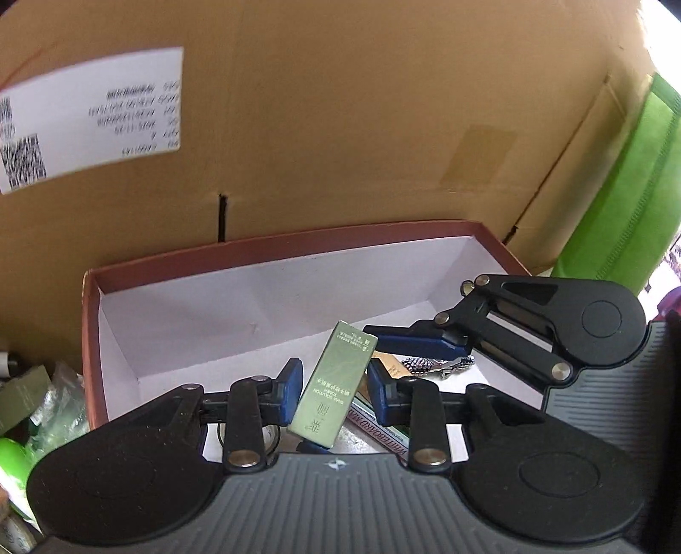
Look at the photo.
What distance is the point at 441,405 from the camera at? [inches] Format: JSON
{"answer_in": 3.3}
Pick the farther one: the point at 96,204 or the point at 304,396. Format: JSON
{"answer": "point at 304,396"}
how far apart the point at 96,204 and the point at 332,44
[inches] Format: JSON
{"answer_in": 4.3}
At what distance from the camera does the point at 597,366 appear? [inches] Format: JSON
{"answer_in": 3.2}
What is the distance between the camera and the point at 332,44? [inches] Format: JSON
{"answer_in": 3.7}
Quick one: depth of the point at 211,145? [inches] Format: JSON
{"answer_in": 4.2}
